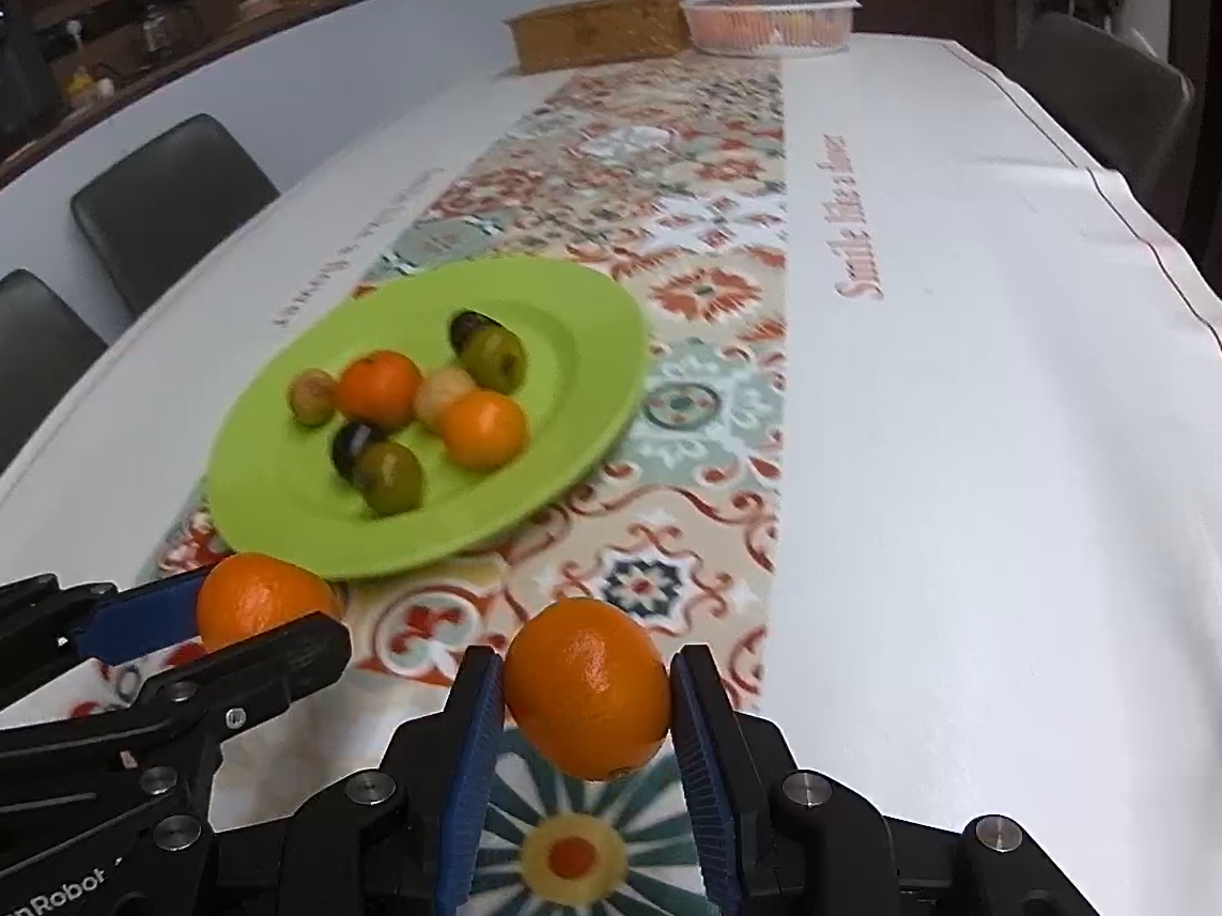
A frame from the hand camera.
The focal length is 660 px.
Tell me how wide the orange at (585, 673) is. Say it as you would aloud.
Twenty-nine millimetres
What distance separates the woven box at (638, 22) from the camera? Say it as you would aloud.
Seven hundred eighty-two millimetres
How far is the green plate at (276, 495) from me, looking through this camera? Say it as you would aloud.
Two hundred seventy-five millimetres
